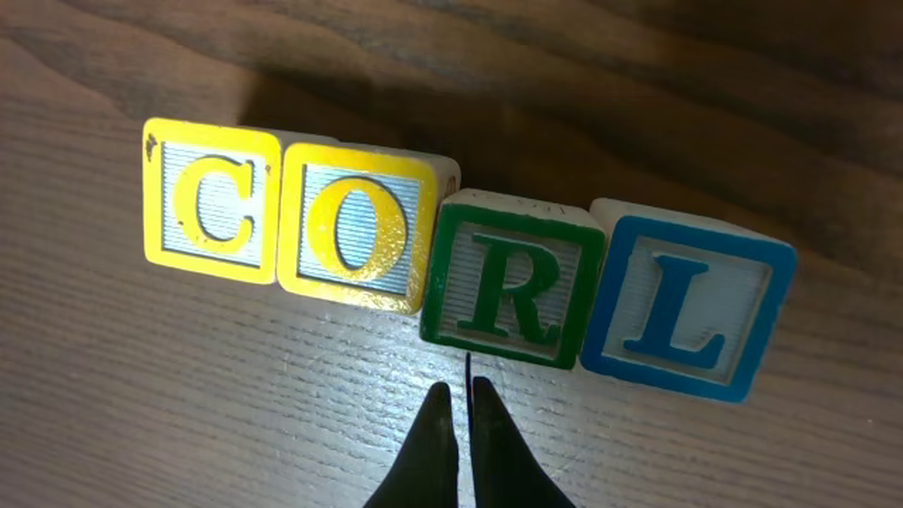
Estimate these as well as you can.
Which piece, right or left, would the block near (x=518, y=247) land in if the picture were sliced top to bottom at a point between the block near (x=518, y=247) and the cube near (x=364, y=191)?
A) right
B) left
A
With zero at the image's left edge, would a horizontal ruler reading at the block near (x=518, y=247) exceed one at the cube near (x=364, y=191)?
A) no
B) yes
B
